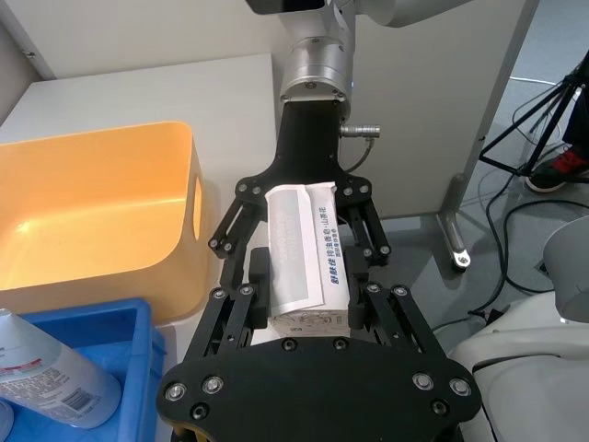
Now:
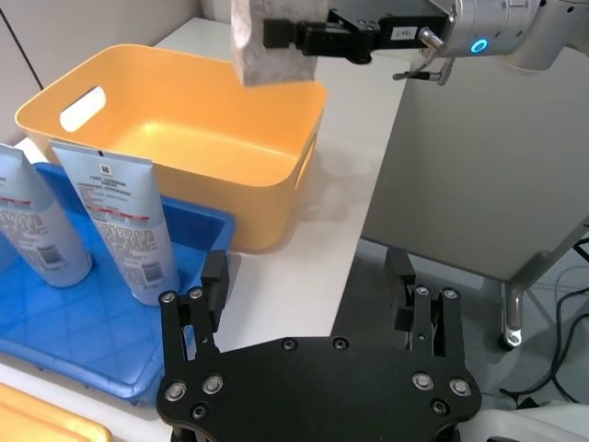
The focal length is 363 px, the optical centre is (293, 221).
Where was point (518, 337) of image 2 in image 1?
[466, 257]
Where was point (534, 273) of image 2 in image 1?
[457, 196]
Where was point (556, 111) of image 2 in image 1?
[416, 52]
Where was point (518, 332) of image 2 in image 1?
[465, 253]
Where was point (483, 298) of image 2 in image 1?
[426, 234]
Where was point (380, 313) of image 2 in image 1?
hidden
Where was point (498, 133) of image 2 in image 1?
[376, 88]
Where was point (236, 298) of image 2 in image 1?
hidden
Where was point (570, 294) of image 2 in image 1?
[492, 199]
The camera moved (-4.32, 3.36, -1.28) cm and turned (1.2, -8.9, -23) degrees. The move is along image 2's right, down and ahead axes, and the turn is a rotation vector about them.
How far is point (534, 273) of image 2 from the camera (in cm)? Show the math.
Same point in image 1: (457, 196)
Lens distortion: small
Without the rotation = (457, 196) rotated by (-1.2, 8.9, 23) degrees = (524, 285)
Disparity in y = 285 - 273 = 12 px
Pixels from centre = 285 - 221 = 64 px
Depth = (focal length × move down - pixels from centre × move ahead) / disparity = (363 × 3.36 - 64 × (-1.28)) / 12 = (1219.68 - (-81.92)) / 12 = 1301.6 / 12 = 108.5 cm
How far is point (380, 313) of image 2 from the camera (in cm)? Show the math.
Same point in image 1: hidden, so can't triangulate
Depth by eye ≈ 120.0 cm
